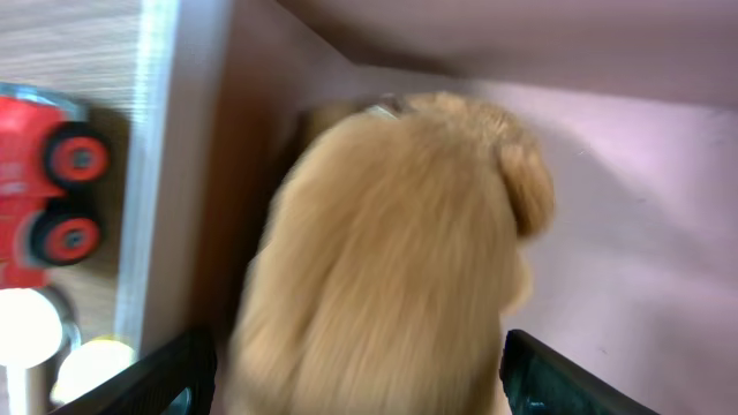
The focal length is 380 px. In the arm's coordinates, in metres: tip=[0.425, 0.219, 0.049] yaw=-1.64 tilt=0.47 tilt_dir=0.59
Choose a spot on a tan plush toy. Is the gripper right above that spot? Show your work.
Tan plush toy: at (388, 272)
Going straight down, the gripper lands at: (364, 343)
Error right in the picture: about 0.010 m
Error up in the picture: about 0.024 m
Picture right, in the arm's axes = (cos(yaw), sin(yaw)) = (cos(-1.64), sin(-1.64)) = (-0.069, -0.998)
Picture up, in the arm's axes = (-sin(yaw), cos(yaw)) = (0.998, -0.069)
Move = error right * picture right + error up * picture up = 0.010 * (-0.069, -0.998) + 0.024 * (0.998, -0.069) = (0.023, -0.012) m
Goal = tip + move = (0.425, 0.219) + (0.023, -0.012) = (0.448, 0.207) m
Distance to move = sqrt(0.023^2 + (-0.012)^2) = 0.026 m
Lined up (within 0.02 m)? 0.026 >= 0.02, so no
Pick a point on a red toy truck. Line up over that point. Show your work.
Red toy truck: at (54, 151)
Going straight down, the gripper lands at: (364, 343)
Error right in the picture: about -0.160 m
Error up in the picture: about 0.055 m
Picture right, in the arm's axes = (cos(yaw), sin(yaw)) = (cos(-1.64), sin(-1.64)) = (-0.069, -0.998)
Picture up, in the arm's axes = (-sin(yaw), cos(yaw)) = (0.998, -0.069)
Move = error right * picture right + error up * picture up = -0.160 * (-0.069, -0.998) + 0.055 * (0.998, -0.069) = (0.066, 0.156) m
Goal = tip + move = (0.425, 0.219) + (0.066, 0.156) = (0.491, 0.375) m
Distance to move = sqrt(0.066^2 + 0.156^2) = 0.169 m
Lined up before the move (within 0.02 m)? 0.169 >= 0.02, so no
